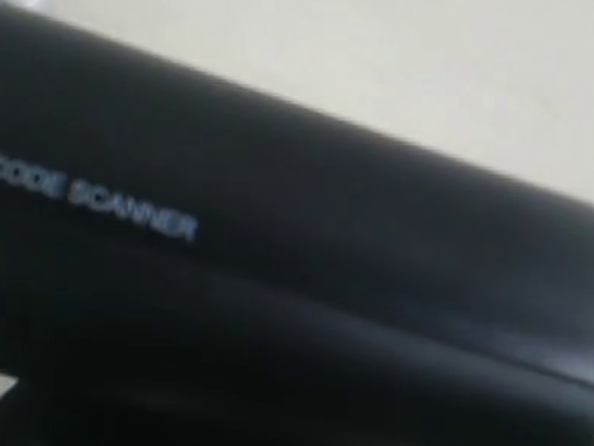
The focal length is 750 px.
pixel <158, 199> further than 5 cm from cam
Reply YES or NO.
YES
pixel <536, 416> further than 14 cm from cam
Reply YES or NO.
NO
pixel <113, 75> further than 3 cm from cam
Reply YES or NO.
YES
